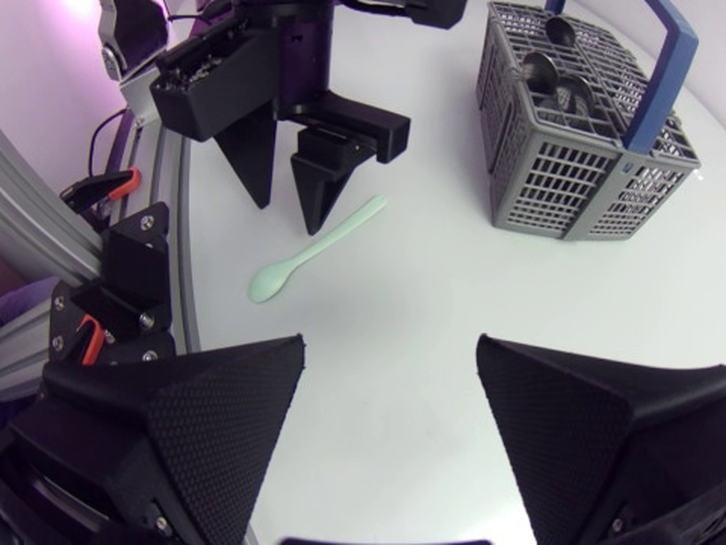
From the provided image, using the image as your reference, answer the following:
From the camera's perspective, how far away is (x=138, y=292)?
200mm

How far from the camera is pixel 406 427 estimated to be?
0.215 metres

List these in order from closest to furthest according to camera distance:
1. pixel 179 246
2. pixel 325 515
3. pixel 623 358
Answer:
1. pixel 325 515
2. pixel 623 358
3. pixel 179 246

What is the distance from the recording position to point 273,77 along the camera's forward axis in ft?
0.490

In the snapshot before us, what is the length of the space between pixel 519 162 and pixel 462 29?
0.403m

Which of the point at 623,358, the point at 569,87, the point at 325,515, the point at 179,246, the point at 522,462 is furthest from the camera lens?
the point at 179,246

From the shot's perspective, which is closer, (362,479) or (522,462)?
(522,462)

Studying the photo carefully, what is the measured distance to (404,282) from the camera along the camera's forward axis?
0.854 ft

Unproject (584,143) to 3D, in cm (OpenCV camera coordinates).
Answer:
(12.8, -7.5, 16.0)

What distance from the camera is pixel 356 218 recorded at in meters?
0.288

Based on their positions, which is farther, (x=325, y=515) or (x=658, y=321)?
(x=658, y=321)

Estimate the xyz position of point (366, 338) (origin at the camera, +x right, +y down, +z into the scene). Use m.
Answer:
(0.002, 0.047, 0.244)

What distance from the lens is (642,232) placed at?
25.8cm

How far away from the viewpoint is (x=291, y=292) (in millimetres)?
265

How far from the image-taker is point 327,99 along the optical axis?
17.5 cm

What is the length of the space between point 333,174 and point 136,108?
34.3 cm

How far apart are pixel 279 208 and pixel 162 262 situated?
11.6cm

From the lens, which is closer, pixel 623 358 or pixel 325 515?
pixel 325 515

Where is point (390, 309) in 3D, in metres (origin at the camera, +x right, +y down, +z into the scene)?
(0.020, 0.027, 0.252)

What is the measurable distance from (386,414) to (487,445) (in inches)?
2.90

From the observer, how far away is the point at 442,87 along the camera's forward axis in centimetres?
36.2

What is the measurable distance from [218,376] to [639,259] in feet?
1.120

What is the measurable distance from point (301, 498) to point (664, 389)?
229 mm
